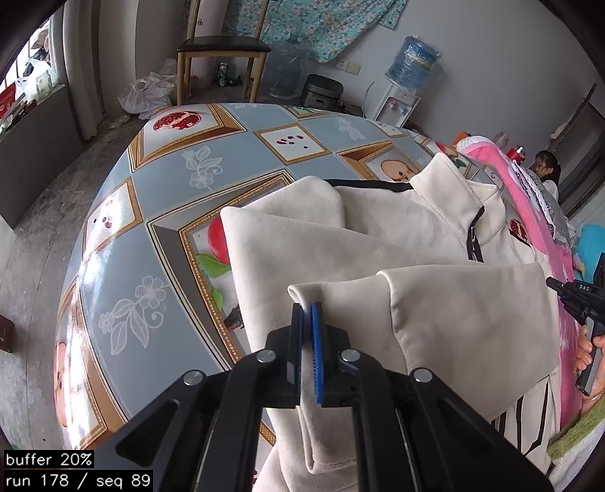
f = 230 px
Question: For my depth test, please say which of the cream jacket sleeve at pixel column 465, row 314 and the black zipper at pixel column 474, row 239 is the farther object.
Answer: black zipper

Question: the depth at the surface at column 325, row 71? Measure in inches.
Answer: 49.6

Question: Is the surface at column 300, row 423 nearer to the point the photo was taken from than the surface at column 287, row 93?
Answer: yes

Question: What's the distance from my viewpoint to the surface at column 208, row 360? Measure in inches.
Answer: 4.9

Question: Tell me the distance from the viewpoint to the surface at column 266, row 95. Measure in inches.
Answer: 49.1

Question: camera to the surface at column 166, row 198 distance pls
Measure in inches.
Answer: 6.7

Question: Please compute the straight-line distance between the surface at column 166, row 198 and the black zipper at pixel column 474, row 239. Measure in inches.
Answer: 13.9

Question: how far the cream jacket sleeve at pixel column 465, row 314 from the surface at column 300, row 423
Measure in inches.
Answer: 6.7

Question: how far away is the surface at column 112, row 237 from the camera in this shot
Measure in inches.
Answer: 5.5

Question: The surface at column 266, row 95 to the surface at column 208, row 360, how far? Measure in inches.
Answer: 62.7

